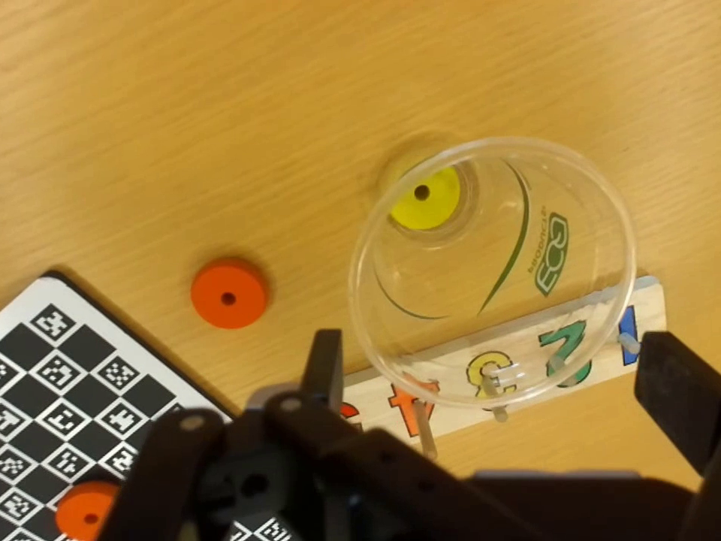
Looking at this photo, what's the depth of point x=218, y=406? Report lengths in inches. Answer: 12.3
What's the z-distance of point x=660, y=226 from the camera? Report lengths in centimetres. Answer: 28.9
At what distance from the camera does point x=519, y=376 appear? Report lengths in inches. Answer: 12.3
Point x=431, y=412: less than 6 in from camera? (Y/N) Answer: N
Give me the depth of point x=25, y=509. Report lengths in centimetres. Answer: 31.7
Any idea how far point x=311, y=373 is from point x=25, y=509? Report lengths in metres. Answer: 0.278
